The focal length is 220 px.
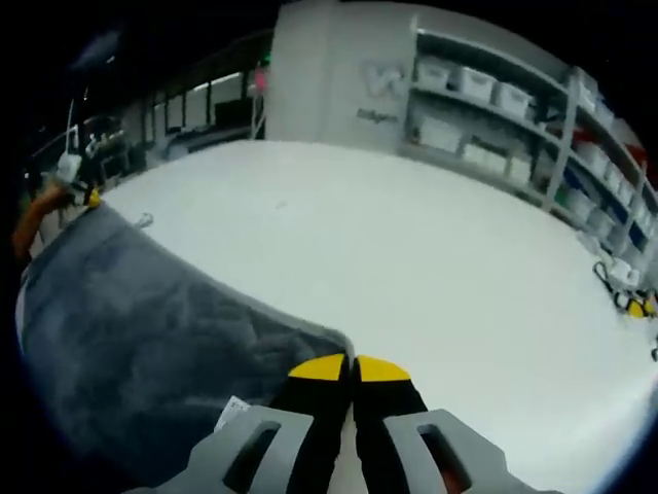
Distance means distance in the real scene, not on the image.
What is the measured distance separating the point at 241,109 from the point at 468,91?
9.882ft

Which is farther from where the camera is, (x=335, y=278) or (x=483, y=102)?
(x=483, y=102)

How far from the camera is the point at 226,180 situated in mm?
383

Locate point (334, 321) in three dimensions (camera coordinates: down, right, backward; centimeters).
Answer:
(4.7, -0.6, -15.1)

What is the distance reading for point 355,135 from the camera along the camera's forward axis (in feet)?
7.17

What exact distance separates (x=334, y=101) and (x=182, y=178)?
221.0 centimetres

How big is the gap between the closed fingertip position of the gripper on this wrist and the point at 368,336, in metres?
0.02

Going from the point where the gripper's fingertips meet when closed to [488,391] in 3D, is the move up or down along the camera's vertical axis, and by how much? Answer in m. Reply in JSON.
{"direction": "down", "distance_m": 0.041}

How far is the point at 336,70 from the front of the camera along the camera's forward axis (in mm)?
1741

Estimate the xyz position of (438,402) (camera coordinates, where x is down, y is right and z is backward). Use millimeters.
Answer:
(92, 60, -104)

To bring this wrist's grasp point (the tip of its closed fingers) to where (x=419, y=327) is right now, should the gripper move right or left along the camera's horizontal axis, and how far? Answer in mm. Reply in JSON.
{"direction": "right", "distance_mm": 47}

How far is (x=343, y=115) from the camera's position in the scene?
81.62 inches

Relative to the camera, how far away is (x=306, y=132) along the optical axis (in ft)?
7.29

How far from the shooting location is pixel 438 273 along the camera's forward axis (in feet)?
0.69

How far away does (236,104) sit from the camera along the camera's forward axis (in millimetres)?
2471

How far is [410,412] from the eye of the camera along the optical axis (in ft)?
0.20

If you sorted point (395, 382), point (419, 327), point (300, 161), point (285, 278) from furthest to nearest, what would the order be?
point (300, 161), point (285, 278), point (419, 327), point (395, 382)

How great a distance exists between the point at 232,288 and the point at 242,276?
0.02 meters

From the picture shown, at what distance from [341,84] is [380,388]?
103.20 inches

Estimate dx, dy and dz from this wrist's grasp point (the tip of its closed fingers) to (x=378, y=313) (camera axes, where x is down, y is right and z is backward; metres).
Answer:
(-0.012, 0.016, -0.034)

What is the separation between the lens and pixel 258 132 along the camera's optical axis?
2.24 meters

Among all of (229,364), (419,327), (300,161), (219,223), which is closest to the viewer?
(229,364)

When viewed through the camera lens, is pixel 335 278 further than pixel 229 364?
Yes

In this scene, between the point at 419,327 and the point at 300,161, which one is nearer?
the point at 419,327

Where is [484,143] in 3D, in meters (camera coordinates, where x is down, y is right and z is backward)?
(-1.200, 1.506, -1.731)

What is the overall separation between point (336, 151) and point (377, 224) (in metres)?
0.52

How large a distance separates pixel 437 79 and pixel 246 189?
74.69 inches
